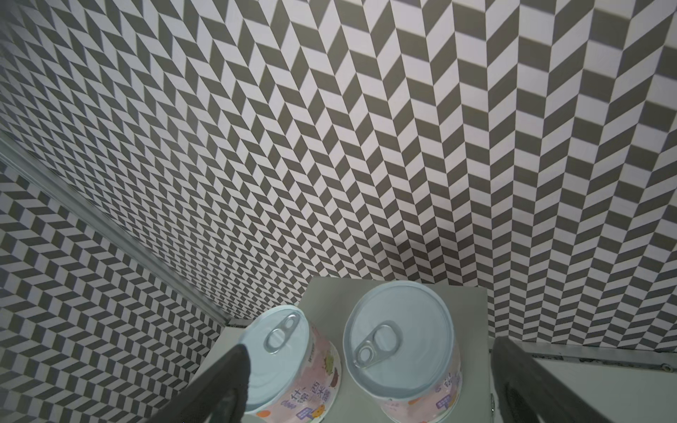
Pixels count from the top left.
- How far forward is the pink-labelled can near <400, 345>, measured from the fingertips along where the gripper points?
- 3.9 centimeters
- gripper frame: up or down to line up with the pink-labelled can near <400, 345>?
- Down
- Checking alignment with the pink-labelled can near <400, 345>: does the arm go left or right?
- Right
